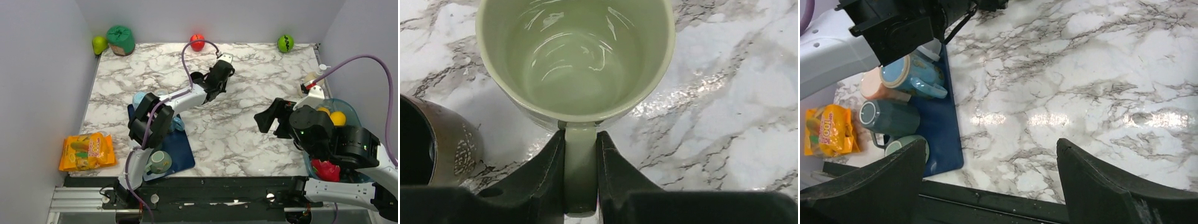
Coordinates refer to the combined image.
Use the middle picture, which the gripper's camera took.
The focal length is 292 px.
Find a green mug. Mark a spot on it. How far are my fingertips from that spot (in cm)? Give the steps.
Where the fingertips would meet: pixel (582, 138), depth ~ 14.9 cm
Green mug: pixel (579, 31), depth ~ 18.4 cm
Ahead = object depth - fingertip depth = 18.4 - 14.9 = 3.5 cm
Right of the fingertips ~ -0.4 cm
Down from the fingertips ~ -6.3 cm
Straight-line distance = sqrt(ahead**2 + right**2 + down**2) = sqrt(3.5**2 + (-0.4)**2 + (-6.3)**2) = 7.2 cm
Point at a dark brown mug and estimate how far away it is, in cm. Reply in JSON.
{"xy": [407, 142], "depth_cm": 19.2}
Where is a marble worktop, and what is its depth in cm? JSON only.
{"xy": [743, 105], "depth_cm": 22.4}
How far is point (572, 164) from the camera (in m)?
0.127
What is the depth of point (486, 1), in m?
0.132
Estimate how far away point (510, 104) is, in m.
0.228
